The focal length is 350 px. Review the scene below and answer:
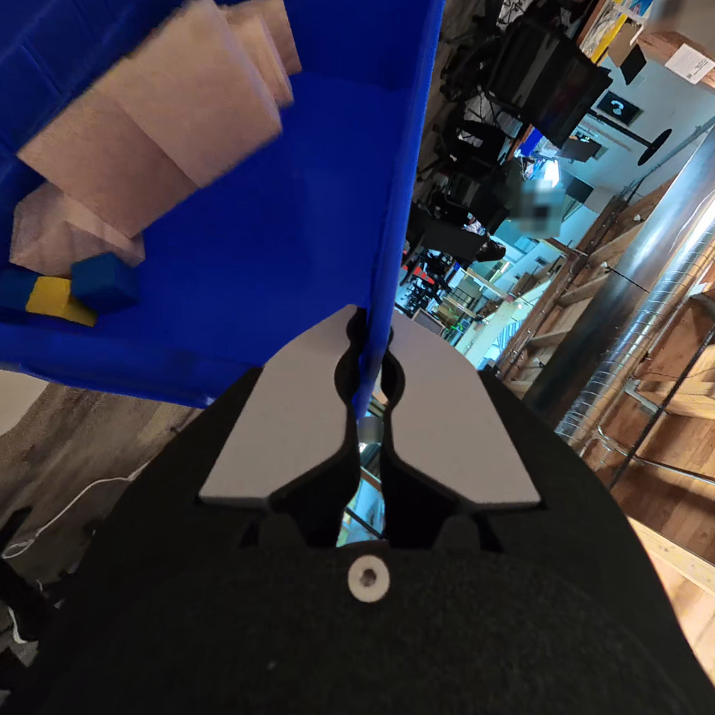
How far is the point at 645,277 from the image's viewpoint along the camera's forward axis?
3.790 m

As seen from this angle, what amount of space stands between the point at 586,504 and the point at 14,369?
0.205 meters

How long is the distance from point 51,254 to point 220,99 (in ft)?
0.372

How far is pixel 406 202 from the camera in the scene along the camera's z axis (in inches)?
4.48

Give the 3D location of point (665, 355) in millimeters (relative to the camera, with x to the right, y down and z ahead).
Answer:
(3253, -29, 3503)

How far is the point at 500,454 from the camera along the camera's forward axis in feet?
0.236

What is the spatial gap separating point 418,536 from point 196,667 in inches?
3.44

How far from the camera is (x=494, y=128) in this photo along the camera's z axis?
119.99 inches

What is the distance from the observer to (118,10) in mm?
214

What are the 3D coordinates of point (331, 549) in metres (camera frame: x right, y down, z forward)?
(-0.004, 0.029, 0.055)

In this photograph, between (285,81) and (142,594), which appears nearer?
(142,594)

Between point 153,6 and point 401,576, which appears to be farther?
point 153,6

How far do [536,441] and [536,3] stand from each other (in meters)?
2.915

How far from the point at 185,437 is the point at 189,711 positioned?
0.150 feet

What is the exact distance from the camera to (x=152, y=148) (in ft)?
0.565

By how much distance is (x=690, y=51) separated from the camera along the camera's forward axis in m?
3.599

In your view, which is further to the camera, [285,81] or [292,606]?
[285,81]

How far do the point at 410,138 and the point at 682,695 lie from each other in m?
0.147

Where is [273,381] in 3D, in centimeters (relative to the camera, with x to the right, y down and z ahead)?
(-2.1, 0.6, 9.2)

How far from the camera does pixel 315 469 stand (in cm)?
7.0

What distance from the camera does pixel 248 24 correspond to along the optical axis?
0.195 meters
